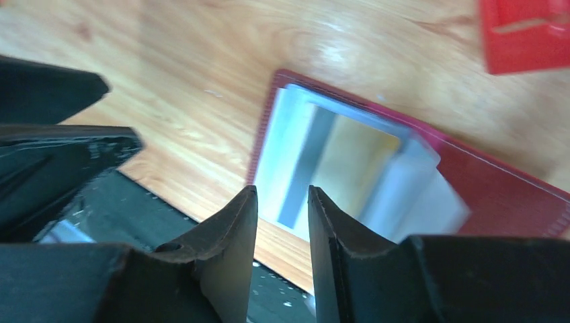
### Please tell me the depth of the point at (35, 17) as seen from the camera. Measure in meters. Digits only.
0.251

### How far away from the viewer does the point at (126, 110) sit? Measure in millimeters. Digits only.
244

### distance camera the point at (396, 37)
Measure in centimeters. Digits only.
14.2

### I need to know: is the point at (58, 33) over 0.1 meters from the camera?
yes

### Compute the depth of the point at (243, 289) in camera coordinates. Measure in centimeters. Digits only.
10.5

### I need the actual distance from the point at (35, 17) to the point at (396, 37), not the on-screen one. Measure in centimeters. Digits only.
30.1

